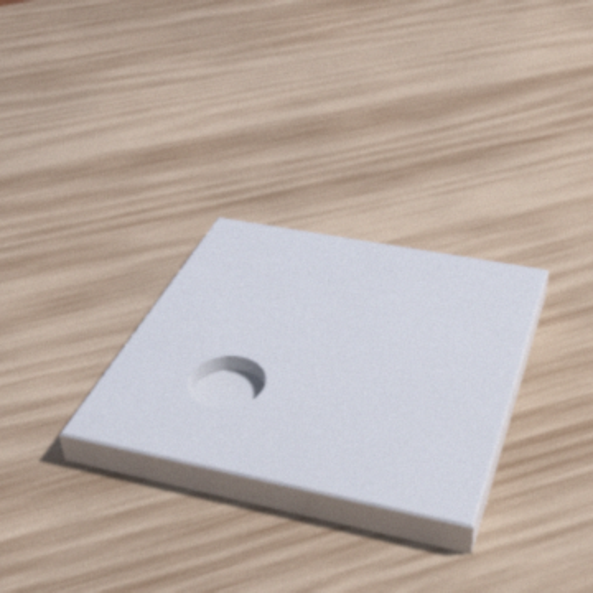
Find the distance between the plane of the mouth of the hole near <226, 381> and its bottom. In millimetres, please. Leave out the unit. 4
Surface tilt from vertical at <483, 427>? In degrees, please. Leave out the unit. 90
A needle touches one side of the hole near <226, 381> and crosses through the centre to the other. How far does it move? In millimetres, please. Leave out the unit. 18
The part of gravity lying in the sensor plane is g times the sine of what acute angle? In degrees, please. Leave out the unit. 53
